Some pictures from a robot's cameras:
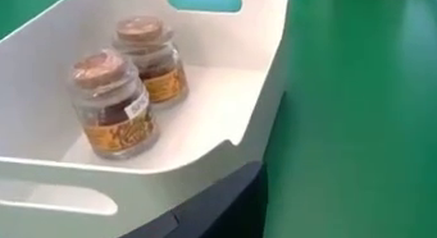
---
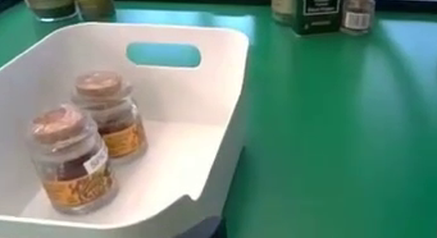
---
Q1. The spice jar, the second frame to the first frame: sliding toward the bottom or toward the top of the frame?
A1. toward the top

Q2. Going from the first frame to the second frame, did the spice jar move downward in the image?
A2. yes

